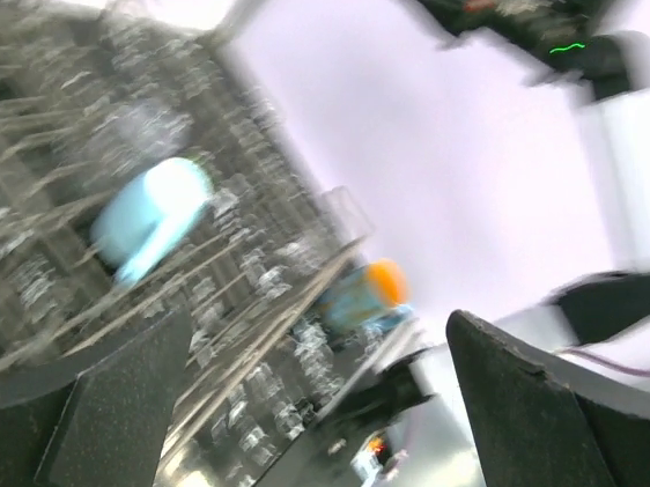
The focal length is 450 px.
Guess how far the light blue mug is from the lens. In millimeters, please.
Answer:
Approximately 448 millimeters
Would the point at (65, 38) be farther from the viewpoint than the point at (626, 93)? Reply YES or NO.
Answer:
YES
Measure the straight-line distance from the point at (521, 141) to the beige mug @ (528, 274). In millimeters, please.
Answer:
No beige mug in view
